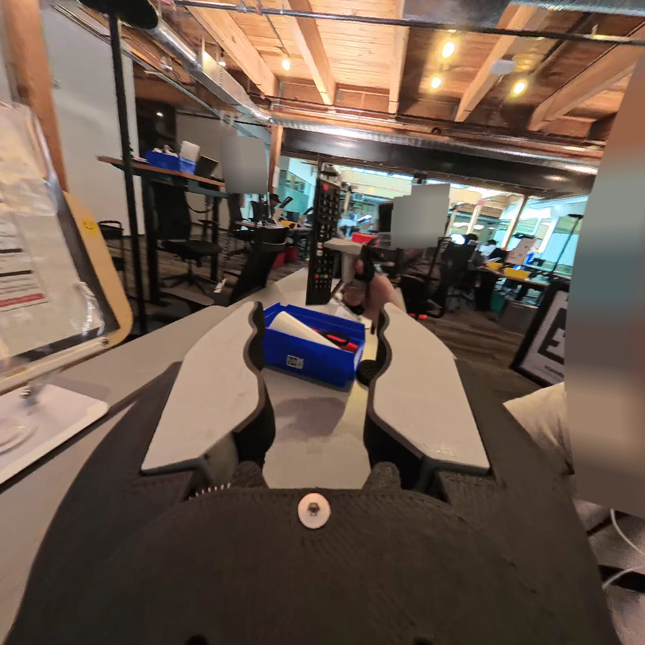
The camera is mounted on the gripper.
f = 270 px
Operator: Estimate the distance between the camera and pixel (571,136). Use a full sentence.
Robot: Measured from the camera, pixel (571,136) is 4.8 metres away.
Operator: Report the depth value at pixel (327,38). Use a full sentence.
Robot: Pixel (327,38) is at a depth of 4.0 metres.
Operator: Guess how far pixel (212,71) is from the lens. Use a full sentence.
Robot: The camera depth at pixel (212,71) is 4.0 metres.
